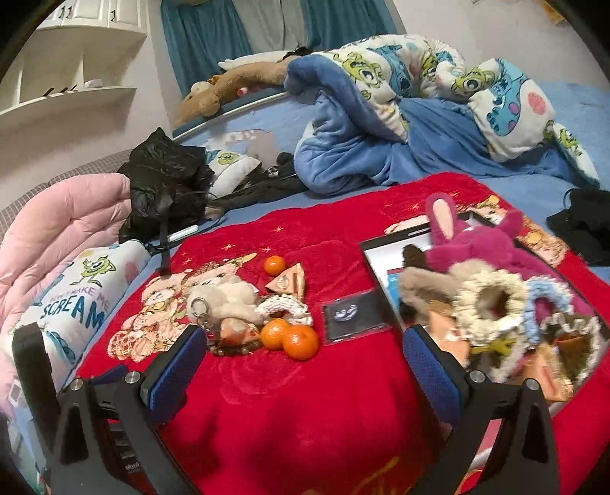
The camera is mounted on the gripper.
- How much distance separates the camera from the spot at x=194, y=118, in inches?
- Its depth is about 43.2 inches.
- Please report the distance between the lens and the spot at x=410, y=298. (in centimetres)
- Somewhere near 18.9 centimetres.
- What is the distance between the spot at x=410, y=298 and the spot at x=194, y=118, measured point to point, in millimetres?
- Roughly 1456 millimetres in a straight line.
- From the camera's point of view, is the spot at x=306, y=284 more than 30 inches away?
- No.
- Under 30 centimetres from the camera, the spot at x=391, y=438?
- Yes.
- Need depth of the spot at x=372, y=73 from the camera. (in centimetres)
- The spot at x=372, y=73 sits about 57.1 centimetres away.
